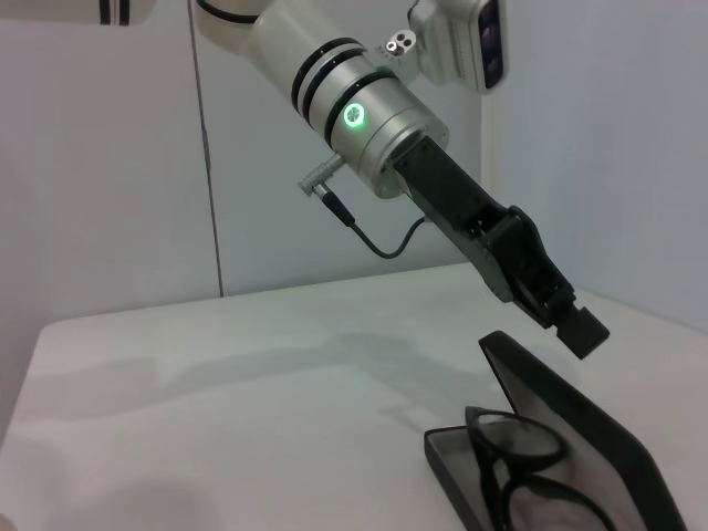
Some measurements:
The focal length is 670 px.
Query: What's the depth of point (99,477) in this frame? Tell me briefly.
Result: Maybe 44.2 cm.
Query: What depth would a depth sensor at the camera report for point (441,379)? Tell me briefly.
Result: Somewhere near 56.7 cm.
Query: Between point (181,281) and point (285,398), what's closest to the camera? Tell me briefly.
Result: Point (285,398) is nearer the lens.
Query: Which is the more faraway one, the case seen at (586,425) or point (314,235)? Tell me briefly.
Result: Point (314,235) lies farther out.
